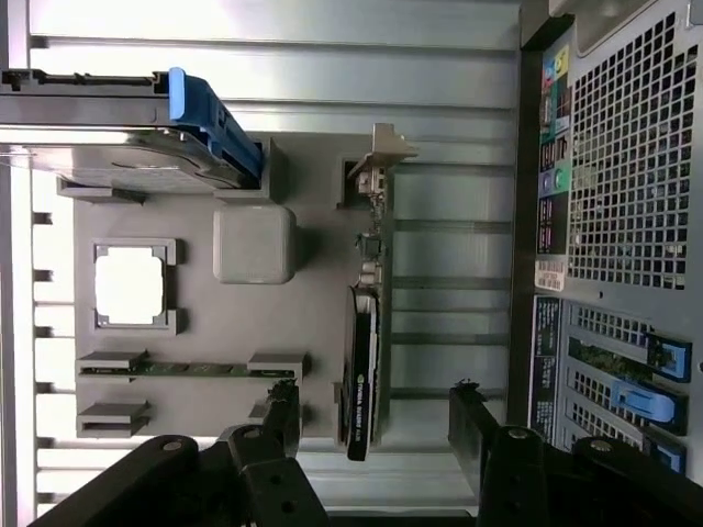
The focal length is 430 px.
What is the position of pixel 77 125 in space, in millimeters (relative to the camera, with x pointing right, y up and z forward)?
(-92, 48, 145)

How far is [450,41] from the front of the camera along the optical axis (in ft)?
0.97

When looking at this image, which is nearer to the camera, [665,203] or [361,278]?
[665,203]

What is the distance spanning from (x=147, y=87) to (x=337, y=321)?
0.19 m

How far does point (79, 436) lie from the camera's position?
0.907 feet

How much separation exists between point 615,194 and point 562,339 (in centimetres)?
11.6

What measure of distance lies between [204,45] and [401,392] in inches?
11.01

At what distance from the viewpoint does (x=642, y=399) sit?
0.571 ft

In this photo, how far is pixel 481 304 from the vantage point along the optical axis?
0.30 metres

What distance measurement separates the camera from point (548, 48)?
27.5cm

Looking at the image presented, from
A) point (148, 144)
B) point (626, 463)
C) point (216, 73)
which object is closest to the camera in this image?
point (626, 463)

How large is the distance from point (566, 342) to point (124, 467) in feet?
0.90

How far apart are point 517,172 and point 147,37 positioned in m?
0.27

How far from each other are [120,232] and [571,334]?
0.31 metres

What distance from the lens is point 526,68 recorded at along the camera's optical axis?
28.1cm

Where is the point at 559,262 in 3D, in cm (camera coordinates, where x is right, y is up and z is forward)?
(12.5, 0.4, 25.7)

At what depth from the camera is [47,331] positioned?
0.31 metres

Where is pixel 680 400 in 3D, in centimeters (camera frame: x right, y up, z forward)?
(12.5, -5.0, 16.2)

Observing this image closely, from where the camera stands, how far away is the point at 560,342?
0.29 m

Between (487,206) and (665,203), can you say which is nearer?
(665,203)

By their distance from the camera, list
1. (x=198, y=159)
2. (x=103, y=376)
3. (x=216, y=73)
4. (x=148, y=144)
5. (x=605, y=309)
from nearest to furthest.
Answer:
(x=148, y=144)
(x=198, y=159)
(x=605, y=309)
(x=103, y=376)
(x=216, y=73)

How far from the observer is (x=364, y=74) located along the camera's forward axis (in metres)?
0.30

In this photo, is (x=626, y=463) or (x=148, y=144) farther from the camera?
(x=148, y=144)
